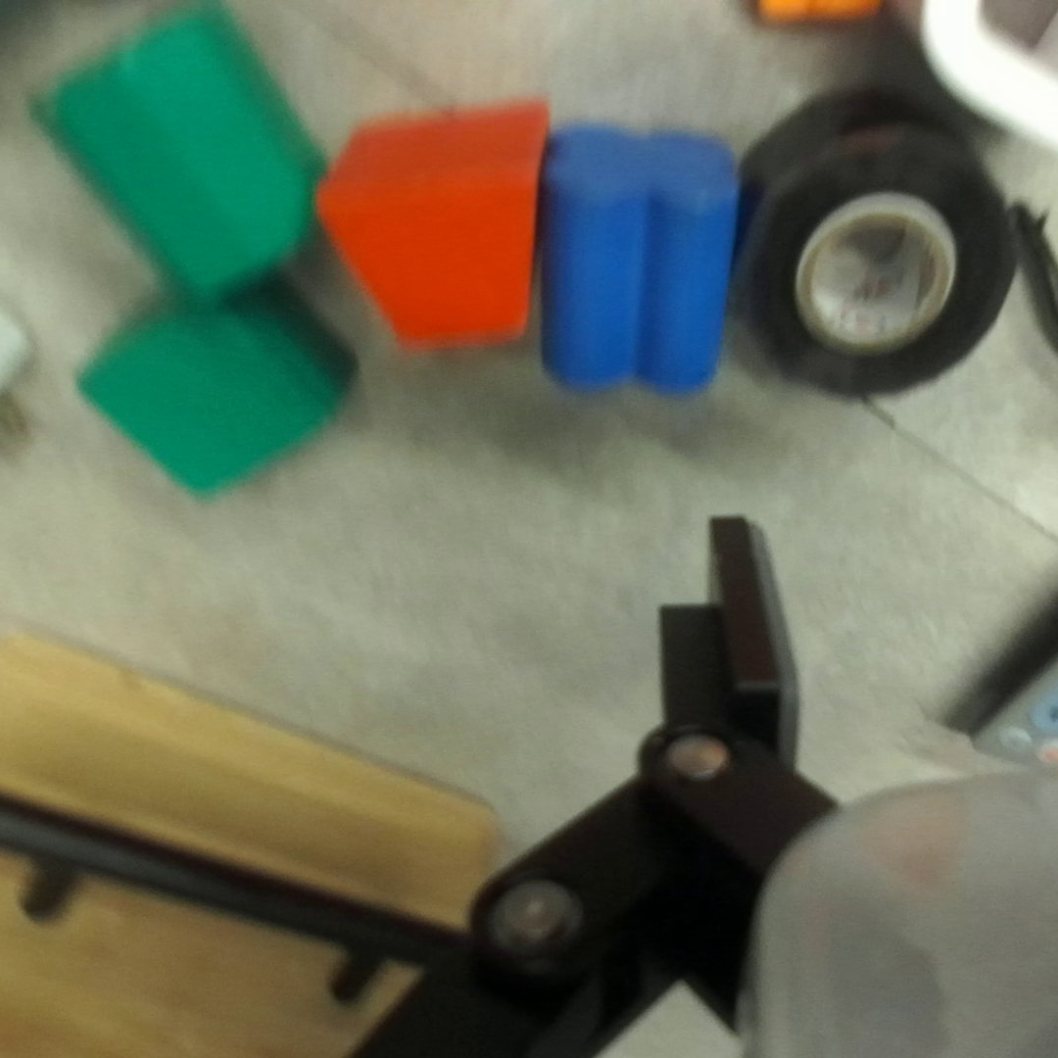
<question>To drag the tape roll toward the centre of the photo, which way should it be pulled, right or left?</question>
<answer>left</answer>
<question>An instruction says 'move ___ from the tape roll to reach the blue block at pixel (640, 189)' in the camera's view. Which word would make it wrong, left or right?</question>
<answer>right</answer>
